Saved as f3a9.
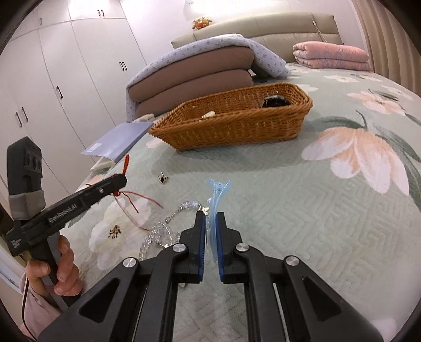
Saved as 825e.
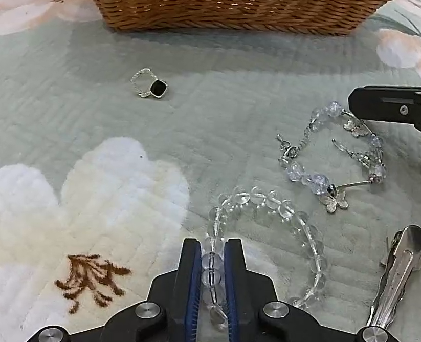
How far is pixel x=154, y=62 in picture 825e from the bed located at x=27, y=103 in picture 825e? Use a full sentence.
The estimated distance from the bed located at x=27, y=103 in picture 825e to pixel x=154, y=62 in picture 825e is 3.5 inches.
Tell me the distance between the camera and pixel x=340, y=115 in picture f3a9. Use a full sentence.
From where the picture was taken, pixel x=340, y=115 in picture f3a9 is about 9.3 inches away.
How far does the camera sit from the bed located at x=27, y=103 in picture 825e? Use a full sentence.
The image puts the bed located at x=27, y=103 in picture 825e at a depth of 6.7 inches.
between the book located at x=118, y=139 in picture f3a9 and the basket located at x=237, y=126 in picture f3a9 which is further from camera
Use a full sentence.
Comparing the book located at x=118, y=139 in picture f3a9 with the basket located at x=237, y=126 in picture f3a9, the object at greater depth is the book.
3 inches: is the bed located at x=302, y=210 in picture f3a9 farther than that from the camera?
yes
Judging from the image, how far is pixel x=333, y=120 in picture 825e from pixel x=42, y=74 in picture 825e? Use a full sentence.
Going straight from pixel x=333, y=120 in picture 825e to pixel x=42, y=74 in picture 825e covers 7.8 inches.
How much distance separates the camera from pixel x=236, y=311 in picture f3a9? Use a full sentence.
From the lens, pixel x=236, y=311 in picture f3a9 is about 3.5 inches away.
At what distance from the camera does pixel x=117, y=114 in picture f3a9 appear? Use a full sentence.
In camera coordinates, pixel x=117, y=114 in picture f3a9 has a depth of 52.4 inches.
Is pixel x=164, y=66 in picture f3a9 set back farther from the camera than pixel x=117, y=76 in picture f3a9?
no
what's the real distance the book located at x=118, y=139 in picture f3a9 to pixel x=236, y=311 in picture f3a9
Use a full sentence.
The real-world distance between the book located at x=118, y=139 in picture f3a9 and pixel x=236, y=311 in picture f3a9 is approximately 23.2 inches.
